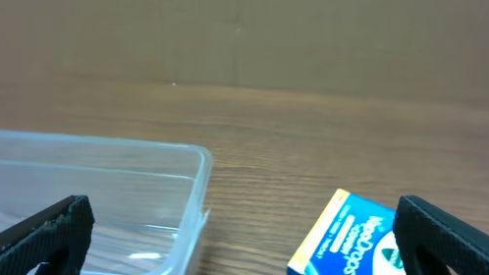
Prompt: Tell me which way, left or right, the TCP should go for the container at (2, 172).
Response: left

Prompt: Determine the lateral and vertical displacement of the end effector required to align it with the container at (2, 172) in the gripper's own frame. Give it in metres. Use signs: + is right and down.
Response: [-0.248, 0.137]

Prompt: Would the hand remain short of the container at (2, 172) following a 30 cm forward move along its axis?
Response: No.

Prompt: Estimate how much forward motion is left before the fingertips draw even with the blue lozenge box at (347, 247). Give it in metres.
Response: 0.122

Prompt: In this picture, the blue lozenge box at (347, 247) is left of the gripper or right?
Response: right

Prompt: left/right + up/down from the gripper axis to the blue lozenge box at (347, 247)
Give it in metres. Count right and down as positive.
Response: [0.092, 0.158]

